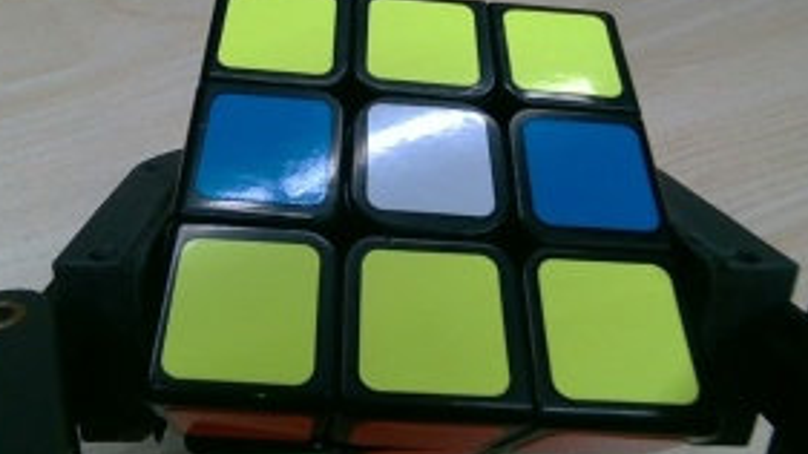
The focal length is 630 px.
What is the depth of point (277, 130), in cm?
7.1
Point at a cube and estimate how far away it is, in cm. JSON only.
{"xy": [424, 199], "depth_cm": 6.7}
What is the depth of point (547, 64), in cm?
7.8
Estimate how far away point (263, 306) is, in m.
0.06
